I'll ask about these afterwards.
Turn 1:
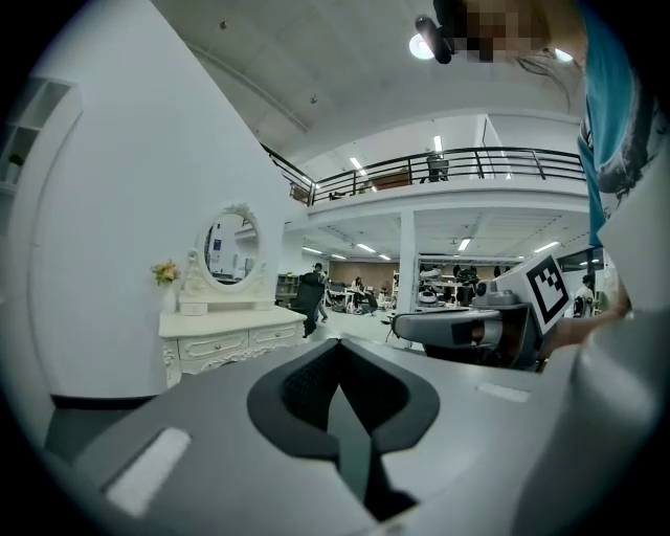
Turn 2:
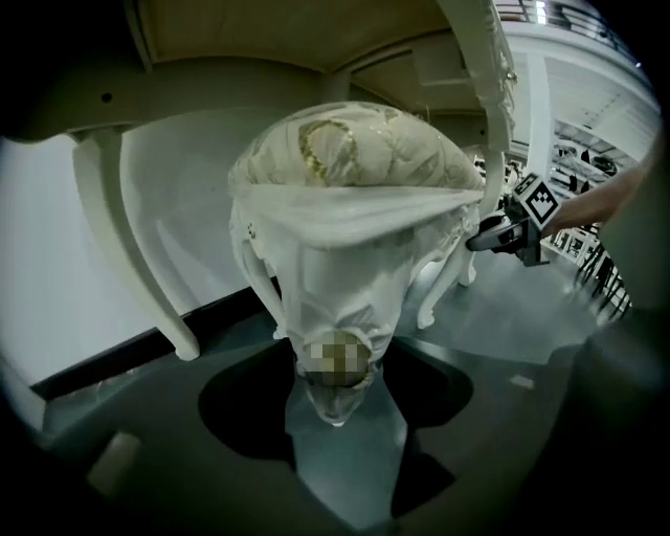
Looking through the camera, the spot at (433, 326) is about 1.5 feet away.
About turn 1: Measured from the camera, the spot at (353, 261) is 20.5 feet away.
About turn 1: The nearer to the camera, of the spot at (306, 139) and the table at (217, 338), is the table at (217, 338).
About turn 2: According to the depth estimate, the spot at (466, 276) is 1.8 feet from the camera.
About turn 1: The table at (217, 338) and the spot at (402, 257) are 8.7 feet apart.
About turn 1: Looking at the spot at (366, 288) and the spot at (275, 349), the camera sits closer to the spot at (275, 349).
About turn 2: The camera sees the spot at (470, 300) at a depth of 1.8 feet.
